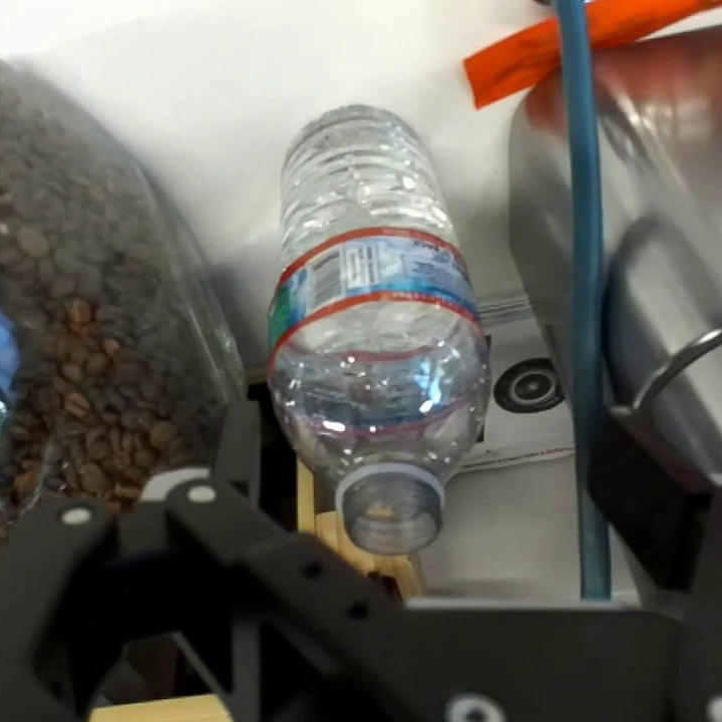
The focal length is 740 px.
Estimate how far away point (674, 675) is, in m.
0.075
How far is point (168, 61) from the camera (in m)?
0.299
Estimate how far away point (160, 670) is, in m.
0.327
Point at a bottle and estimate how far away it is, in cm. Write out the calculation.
Pixel: (376, 291)
Edge pixels: (267, 330), (483, 330)
Size in the image = 483 - 267 = 216 px
True size ~ 6.8 cm
Distance = focal length * true size / size in the image = 740 * 6.8 / 216 = 23.3 cm
